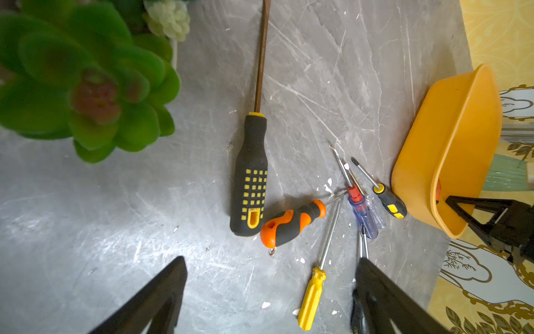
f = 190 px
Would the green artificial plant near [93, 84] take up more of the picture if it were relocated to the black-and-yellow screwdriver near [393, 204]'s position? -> No
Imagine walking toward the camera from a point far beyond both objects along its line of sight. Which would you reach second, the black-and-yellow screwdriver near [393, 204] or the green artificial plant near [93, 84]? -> The green artificial plant
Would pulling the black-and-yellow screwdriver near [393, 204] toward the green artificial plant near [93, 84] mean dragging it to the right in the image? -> No
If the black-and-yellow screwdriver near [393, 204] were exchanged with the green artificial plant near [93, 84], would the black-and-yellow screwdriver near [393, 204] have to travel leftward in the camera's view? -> Yes
